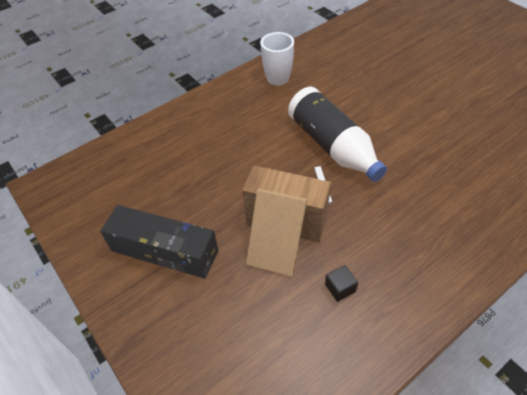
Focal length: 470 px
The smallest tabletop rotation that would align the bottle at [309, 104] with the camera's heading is 30°.
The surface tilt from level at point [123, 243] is 90°.
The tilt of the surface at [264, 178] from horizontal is 0°.
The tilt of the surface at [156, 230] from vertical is 90°.
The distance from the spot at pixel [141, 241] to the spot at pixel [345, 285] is 275 millimetres.
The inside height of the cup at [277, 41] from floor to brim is 79 millimetres.
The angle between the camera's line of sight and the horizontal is 52°.
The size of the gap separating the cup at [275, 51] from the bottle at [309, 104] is 87 millimetres.
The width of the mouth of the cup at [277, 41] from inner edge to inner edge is 52 millimetres.
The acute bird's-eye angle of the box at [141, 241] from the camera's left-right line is 19°.
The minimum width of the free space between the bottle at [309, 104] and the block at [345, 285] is 155 millimetres.
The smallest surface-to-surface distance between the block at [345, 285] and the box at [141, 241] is 158 millimetres.
